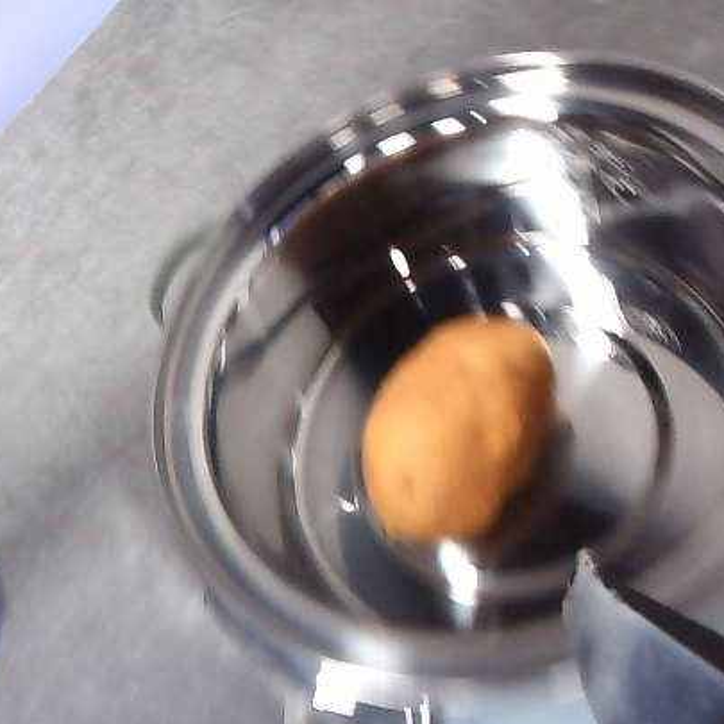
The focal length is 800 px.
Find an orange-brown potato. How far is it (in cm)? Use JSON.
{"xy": [456, 431], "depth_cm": 29.0}
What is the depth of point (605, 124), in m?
0.28
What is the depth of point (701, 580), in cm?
20.8
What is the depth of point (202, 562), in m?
0.28
